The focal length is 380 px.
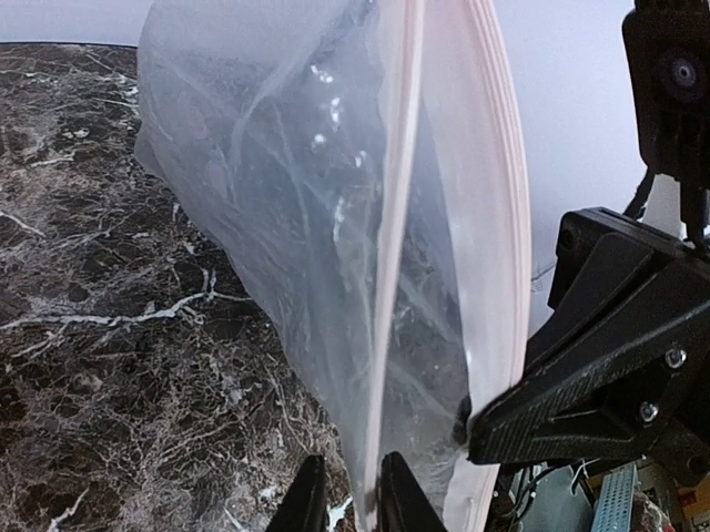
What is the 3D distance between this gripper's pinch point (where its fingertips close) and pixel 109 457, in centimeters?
19.4

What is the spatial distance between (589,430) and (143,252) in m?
0.318

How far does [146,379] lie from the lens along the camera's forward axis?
9.36 inches

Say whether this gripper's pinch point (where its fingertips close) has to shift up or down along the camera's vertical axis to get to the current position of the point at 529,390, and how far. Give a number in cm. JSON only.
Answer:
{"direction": "up", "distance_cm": 2.6}

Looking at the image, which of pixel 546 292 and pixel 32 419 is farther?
pixel 546 292

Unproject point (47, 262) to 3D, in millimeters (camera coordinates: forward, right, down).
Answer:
(222, -221, -4)

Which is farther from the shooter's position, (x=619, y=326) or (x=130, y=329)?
(x=130, y=329)

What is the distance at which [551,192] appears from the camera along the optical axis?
0.548 m

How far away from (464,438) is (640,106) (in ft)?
0.345

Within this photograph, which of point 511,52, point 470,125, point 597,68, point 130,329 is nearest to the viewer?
point 470,125

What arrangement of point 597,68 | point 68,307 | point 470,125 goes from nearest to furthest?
1. point 470,125
2. point 68,307
3. point 597,68

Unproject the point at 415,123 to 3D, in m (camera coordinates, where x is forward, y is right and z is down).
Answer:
(0.065, 0.013, -0.026)

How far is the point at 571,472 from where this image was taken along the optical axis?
0.599m

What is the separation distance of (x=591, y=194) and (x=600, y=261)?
0.533 metres

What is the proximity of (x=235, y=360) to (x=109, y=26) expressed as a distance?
0.465 metres

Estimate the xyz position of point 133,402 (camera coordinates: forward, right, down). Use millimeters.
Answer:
(222, -145, 93)

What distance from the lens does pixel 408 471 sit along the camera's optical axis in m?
0.077

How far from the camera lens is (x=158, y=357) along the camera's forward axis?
25.3cm

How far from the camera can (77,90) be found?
308mm

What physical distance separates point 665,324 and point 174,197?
1.218ft

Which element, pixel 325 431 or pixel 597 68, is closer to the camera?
pixel 325 431

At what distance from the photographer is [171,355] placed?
0.857 feet

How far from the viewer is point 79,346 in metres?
0.213

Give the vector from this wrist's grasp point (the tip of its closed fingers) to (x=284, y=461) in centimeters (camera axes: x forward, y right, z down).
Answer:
(18.2, -5.1, 10.1)

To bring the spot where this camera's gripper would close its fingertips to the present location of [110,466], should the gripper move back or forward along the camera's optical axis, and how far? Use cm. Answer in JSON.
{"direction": "forward", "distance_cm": 9.5}

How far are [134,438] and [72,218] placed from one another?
17.9 cm

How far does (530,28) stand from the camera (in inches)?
19.40
